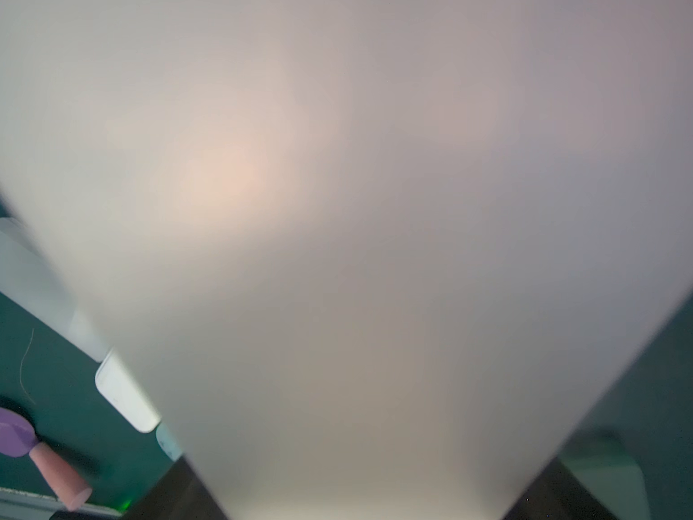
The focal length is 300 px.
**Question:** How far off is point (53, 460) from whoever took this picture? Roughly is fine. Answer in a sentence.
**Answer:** Point (53, 460) is at a depth of 16 inches.

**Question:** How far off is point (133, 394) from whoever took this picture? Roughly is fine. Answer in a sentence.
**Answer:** Point (133, 394) is at a depth of 13 inches.

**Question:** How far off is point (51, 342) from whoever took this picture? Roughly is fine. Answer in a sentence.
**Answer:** Point (51, 342) is at a depth of 15 inches.

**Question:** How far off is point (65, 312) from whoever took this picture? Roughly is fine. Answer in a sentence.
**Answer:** Point (65, 312) is at a depth of 14 inches.

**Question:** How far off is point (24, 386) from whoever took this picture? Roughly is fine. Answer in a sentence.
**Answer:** Point (24, 386) is at a depth of 16 inches.

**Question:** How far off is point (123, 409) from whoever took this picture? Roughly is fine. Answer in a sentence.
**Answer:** Point (123, 409) is at a depth of 14 inches.

